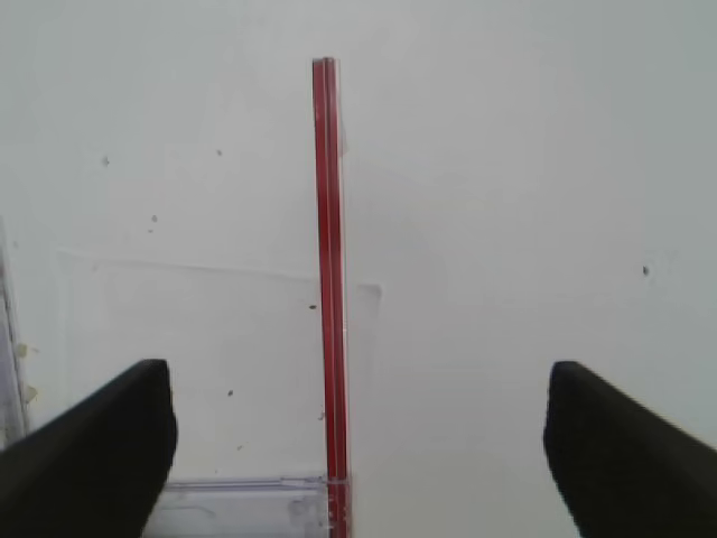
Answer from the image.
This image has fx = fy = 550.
Q1. Estimate the distance from the camera to the spot at pixel (413,20).
A1. roughly 24.8 cm

Q2. How far does the camera sit from the spot at pixel (206,31)?
A2. roughly 24.8 cm

Q3. what is distance of the spot at pixel (7,408) to the camera
A3. roughly 28.3 cm

Q4. What's the 3D distance the spot at pixel (206,31) to the spot at pixel (7,408)?
A4. roughly 21.5 cm

Q5. Give the depth of the spot at pixel (475,54) relative to the camera.
A5. roughly 25.1 cm

Q6. What distance is there between the spot at pixel (35,239) and the spot at pixel (626,361)?
A6. roughly 29.9 cm

Q7. Give me the range from the camera to the spot at pixel (35,239).
A7. roughly 26.7 cm

